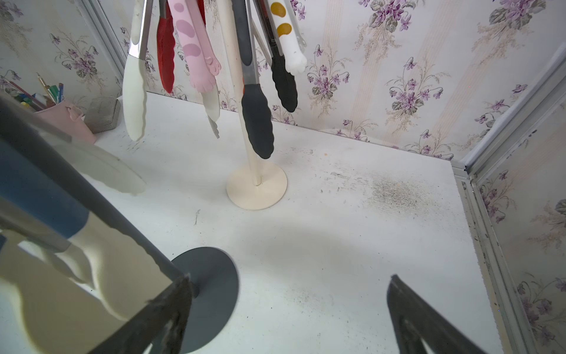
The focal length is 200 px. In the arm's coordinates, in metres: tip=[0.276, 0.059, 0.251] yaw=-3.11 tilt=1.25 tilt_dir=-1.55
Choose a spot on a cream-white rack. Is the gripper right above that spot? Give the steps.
Cream-white rack: pixel (256, 189)
Where the gripper would land: (283, 353)
Gap right in the image ≈ -0.063 m
Gap up in the image ≈ 0.263 m
Image right, in the arm's axes = (cos(yaw), sin(yaw)) = (cos(-3.11), sin(-3.11)) = (-1.000, -0.032)
Image up, in the arm's axes = (-sin(yaw), cos(yaw)) = (0.032, -1.000)
Move = gap right × image right + gap up × image up = -0.063 × (-1.000, -0.032) + 0.263 × (0.032, -1.000) = (0.071, -0.261) m
New position = tip + move = (0.276, 0.059) + (0.071, -0.261) = (0.347, -0.202) m
Distance to move = √(0.071² + (-0.261)²) = 0.270 m
Lined up (within 0.02 m)? 0.270 ≥ 0.02, so no
